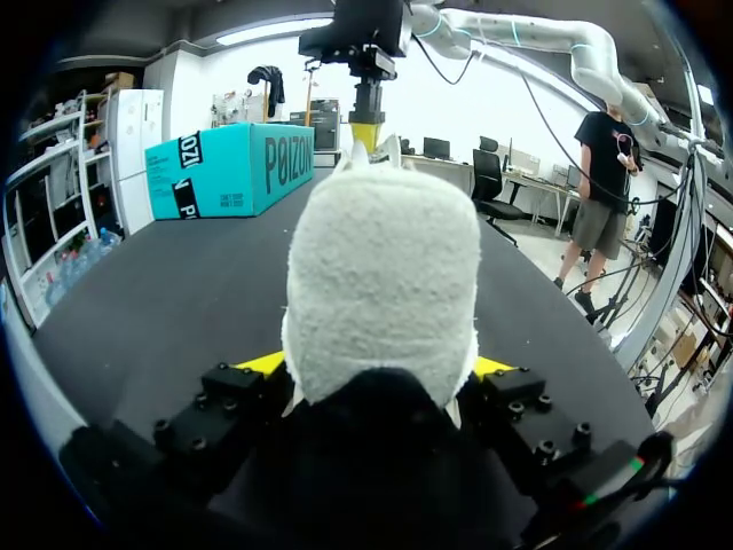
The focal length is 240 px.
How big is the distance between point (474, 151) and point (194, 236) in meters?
2.55

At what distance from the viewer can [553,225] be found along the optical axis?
334.4 cm

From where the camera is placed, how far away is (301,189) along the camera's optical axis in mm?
540

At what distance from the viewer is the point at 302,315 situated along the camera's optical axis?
63mm

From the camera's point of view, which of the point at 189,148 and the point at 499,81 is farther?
the point at 499,81

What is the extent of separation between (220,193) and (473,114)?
340.5cm

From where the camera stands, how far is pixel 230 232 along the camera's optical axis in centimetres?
30.6

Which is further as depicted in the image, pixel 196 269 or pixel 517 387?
pixel 196 269

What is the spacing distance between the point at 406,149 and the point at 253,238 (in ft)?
9.00

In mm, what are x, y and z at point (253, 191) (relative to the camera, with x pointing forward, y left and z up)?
(339, 188, 124)

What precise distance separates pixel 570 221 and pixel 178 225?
4647mm

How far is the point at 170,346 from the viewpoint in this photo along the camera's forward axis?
126 mm

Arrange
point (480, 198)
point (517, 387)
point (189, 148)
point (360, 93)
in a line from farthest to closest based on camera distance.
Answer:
point (480, 198), point (189, 148), point (360, 93), point (517, 387)

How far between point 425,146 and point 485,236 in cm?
276.1

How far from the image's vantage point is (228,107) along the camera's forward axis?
2288 millimetres

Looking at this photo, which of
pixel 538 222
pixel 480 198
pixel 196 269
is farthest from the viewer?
pixel 538 222

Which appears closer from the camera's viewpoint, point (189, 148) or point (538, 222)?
point (189, 148)

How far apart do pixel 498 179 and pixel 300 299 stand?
277.1 centimetres

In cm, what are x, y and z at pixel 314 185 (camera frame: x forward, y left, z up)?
(59.1, 14.8, 22.1)

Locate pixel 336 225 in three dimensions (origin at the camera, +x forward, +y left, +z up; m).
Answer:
(0.057, 0.008, 0.011)

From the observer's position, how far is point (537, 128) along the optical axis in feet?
8.59

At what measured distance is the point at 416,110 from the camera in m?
2.54

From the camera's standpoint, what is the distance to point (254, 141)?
30.8 cm
